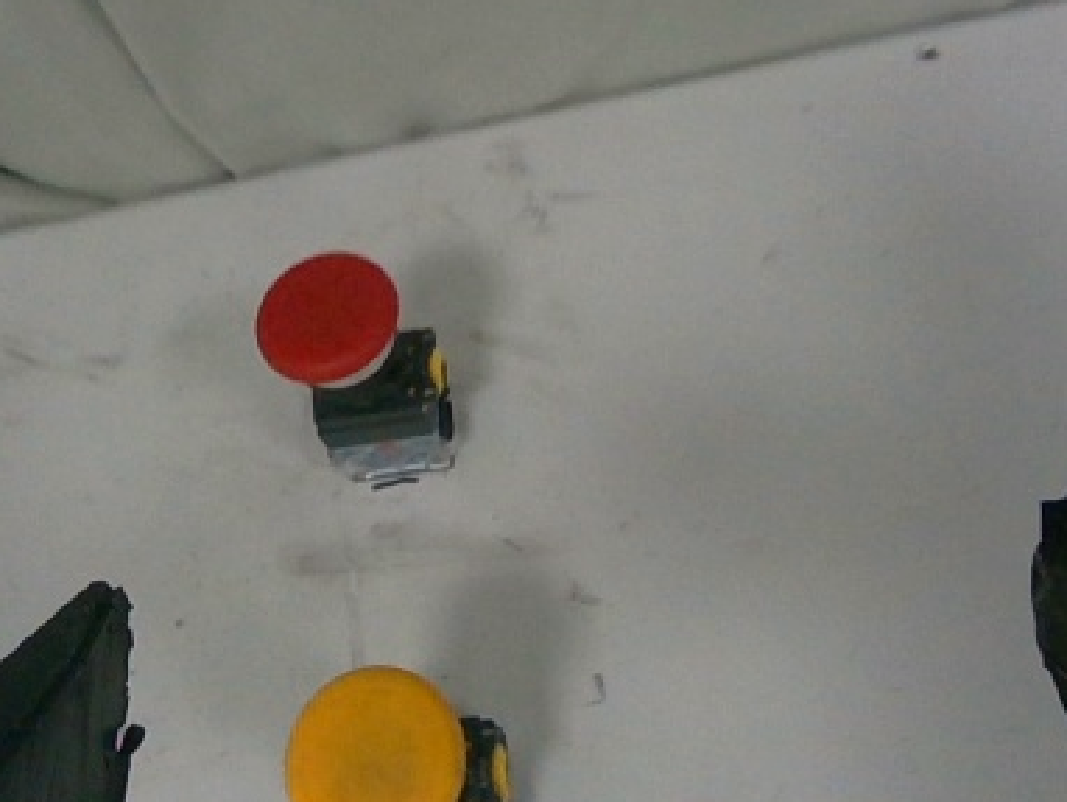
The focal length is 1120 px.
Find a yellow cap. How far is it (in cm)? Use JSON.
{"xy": [375, 755], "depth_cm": 22.8}
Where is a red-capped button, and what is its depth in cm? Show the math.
Pixel: (325, 322)
Endpoints: (258, 318), (395, 318)
Span in pixels = 395 − 258 = 137 px
Physical span ≈ 3.6 cm
Distance from the camera = focal length × physical span / span in pixels = 1120 × 3.6 / 137 = 29.4 cm
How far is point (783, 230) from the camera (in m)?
0.354
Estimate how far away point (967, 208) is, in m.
0.344
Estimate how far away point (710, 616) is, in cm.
30.0
